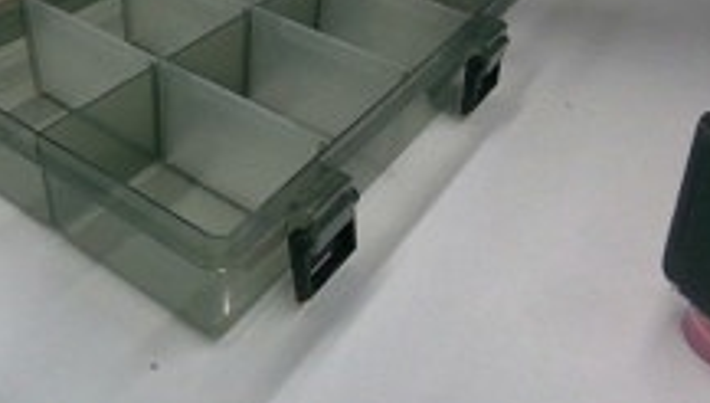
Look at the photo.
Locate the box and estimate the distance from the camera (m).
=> (197, 80), 0.204 m
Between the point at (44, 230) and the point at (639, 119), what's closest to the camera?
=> point at (44, 230)
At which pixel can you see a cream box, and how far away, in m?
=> Not in view
